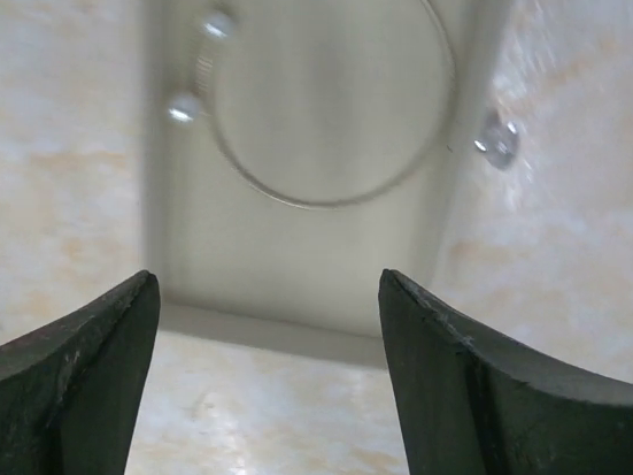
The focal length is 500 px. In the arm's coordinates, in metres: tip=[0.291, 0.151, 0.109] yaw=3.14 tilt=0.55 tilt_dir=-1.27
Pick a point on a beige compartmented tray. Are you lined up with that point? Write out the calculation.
Beige compartmented tray: pixel (303, 182)
Where the gripper would land: (306, 188)
Offset right in the image ≈ -0.001 m
Offset up in the image ≈ 0.003 m
Image right, in the arm's axes = (cos(yaw), sin(yaw)) = (cos(3.14), sin(3.14)) = (-1.000, 0.002)
Image up, in the arm's axes = (-sin(yaw), cos(yaw)) = (-0.002, -1.000)
Move = offset right * image right + offset up * image up = -0.001 * (-1.000, 0.002) + 0.003 * (-0.002, -1.000) = (0.001, -0.003) m
Target = tip + move = (0.291, 0.151) + (0.001, -0.003) = (0.292, 0.148) m
Distance to move = sqrt(0.001^2 + (-0.003)^2) = 0.003 m
Lined up (within 0.02 m)? 0.003 < 0.02, so yes
